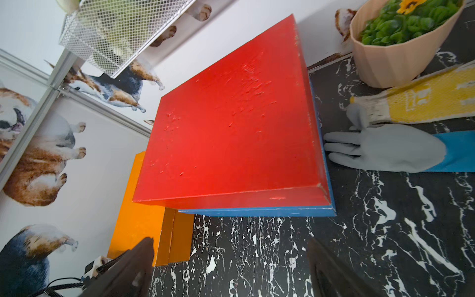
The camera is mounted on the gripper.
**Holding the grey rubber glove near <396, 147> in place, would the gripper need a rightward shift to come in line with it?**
yes

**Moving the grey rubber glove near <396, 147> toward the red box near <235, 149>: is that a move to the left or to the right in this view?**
left

